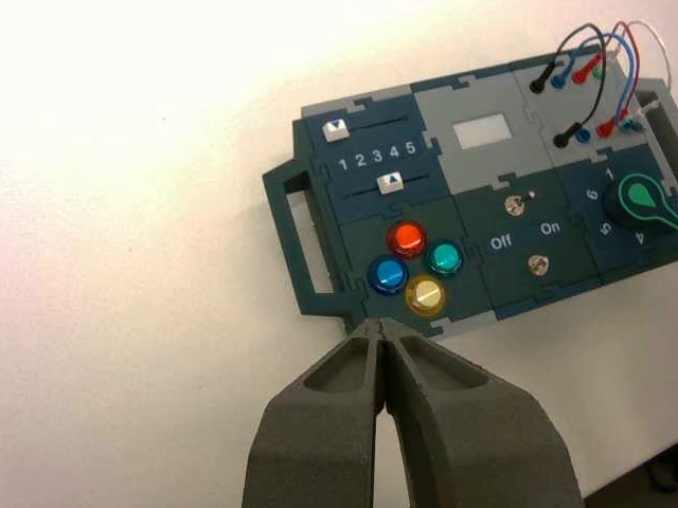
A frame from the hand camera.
distance camera to the point at <571, 66> = 16 in
Euclidean distance the point at <349, 414> to the point at <421, 118> = 14 in
nearer item, the point at <349, 414> vs the point at <13, 474> = the point at <349, 414>
